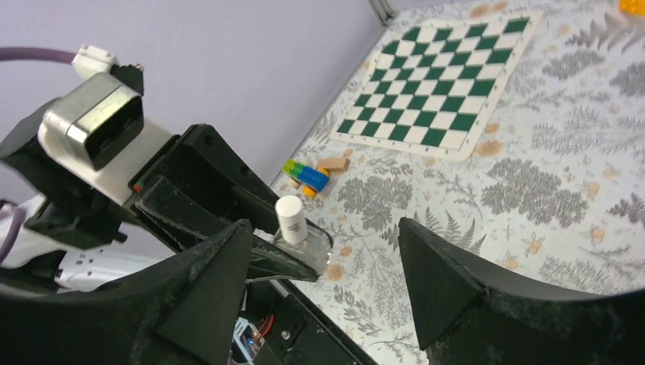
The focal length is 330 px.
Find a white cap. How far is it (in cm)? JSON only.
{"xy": [290, 211], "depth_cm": 18.8}
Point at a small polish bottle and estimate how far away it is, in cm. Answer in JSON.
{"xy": [303, 241], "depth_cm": 21.1}
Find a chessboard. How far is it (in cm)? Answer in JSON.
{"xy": [420, 112], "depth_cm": 61.9}
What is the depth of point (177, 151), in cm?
21.5
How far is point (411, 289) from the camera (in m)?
0.125
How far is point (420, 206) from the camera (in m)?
0.511
